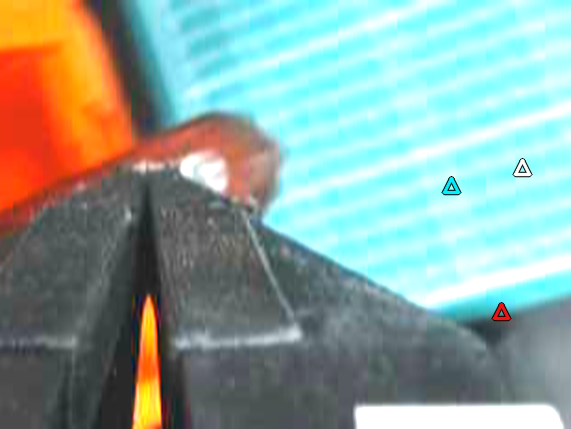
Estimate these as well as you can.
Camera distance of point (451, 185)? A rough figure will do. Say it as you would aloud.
forty-four centimetres
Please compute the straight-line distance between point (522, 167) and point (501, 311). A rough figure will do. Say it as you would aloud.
five centimetres
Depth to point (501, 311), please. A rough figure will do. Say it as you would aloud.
forty-four centimetres
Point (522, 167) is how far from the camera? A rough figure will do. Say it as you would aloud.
forty-three centimetres
